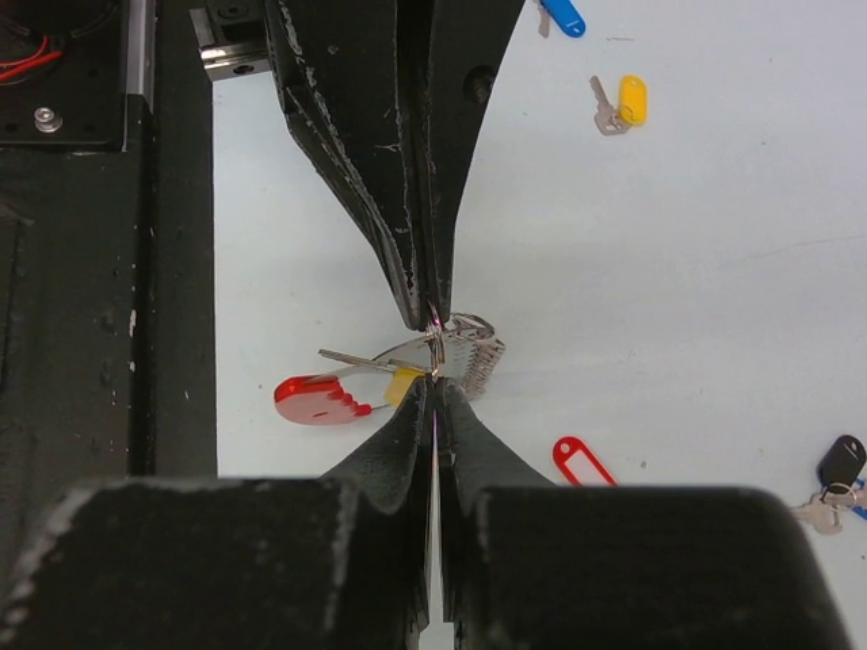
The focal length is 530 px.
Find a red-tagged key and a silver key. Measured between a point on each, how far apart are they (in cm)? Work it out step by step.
Red-tagged key: at (576, 461), depth ≈ 31.6 cm
Silver key: at (814, 513), depth ≈ 33.8 cm
Gap across the image ≈ 16.6 cm
Depth gap = 33.8 − 31.6 = 2.2 cm
Straight-line distance = √(gap across the image² + depth gap²) = √(16.6² + 2.2²) = 16.7 cm
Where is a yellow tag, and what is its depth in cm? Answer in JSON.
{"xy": [633, 91], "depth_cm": 41.0}
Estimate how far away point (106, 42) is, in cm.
33.0
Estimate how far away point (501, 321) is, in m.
0.337
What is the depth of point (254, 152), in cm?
33.8
